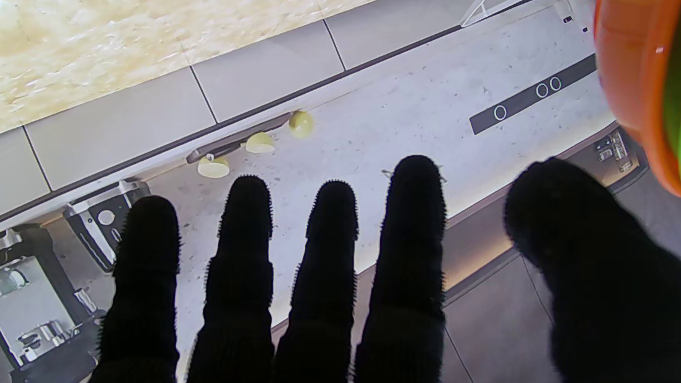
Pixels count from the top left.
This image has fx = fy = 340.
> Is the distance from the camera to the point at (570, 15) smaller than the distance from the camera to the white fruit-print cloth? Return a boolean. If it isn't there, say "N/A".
N/A
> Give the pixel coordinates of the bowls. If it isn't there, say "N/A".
(656, 55)
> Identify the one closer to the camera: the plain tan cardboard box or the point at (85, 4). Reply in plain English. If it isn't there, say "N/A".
N/A
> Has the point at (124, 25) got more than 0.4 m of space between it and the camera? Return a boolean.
False
